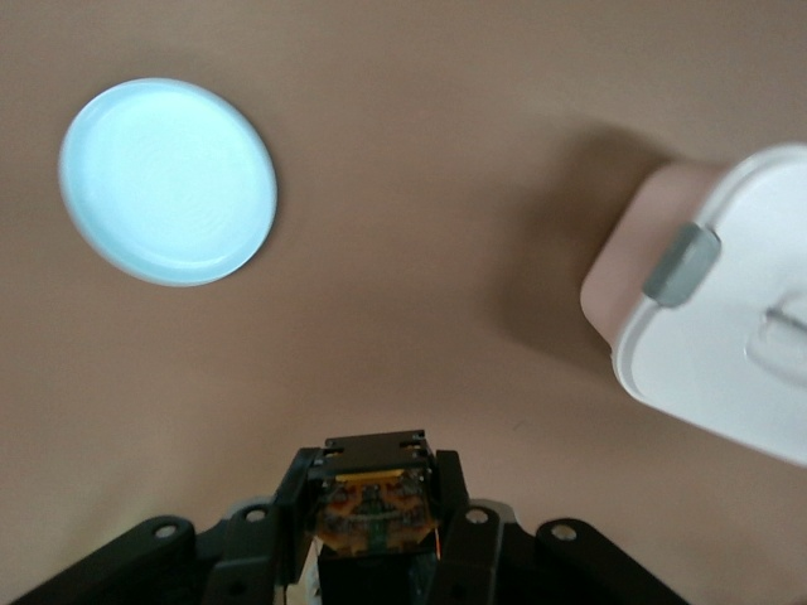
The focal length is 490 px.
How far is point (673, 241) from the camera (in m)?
0.386
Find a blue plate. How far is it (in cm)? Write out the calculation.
Position in the image: (169, 179)
Edge pixels: (102, 256), (233, 107)
Size in the image = √((233 − 102)² + (256 − 107)²) = 198 px
Real size ≈ 19.1 cm
Distance = focal length × real size ÷ size in the image = 490 × 19.1 ÷ 198 = 47.3 cm
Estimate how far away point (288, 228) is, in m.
0.492
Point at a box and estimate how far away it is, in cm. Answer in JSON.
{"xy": [705, 304], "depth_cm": 39.8}
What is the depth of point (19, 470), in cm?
56.9
